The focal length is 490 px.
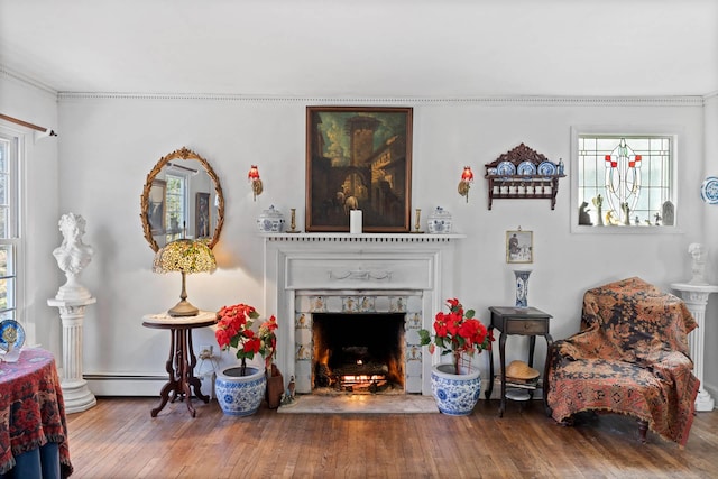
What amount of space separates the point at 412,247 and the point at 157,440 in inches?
93.4

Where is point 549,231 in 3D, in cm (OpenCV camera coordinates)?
(164, -7, 420)

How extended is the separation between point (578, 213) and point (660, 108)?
1.12 m

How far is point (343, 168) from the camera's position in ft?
13.7

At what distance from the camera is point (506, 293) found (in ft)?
13.8

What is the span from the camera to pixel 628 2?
2.42 meters

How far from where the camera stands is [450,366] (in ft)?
13.2

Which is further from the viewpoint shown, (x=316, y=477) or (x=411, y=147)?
(x=411, y=147)

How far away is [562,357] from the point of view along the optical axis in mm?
3676

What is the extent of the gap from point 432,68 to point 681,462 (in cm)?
301

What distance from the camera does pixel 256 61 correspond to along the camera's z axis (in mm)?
3314

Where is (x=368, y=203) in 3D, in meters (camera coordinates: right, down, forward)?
(0.08, -0.31, 4.19)

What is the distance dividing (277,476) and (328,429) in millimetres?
729

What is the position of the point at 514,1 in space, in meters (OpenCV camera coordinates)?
(0.77, -1.18, 2.41)

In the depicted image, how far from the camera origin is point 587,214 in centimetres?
430

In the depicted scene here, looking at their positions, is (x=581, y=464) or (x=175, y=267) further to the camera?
(x=175, y=267)

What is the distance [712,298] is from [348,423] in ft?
10.5

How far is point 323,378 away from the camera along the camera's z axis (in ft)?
14.1

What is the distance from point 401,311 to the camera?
416 centimetres

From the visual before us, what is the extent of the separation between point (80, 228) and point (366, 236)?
7.45ft

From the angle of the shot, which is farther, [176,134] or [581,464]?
[176,134]
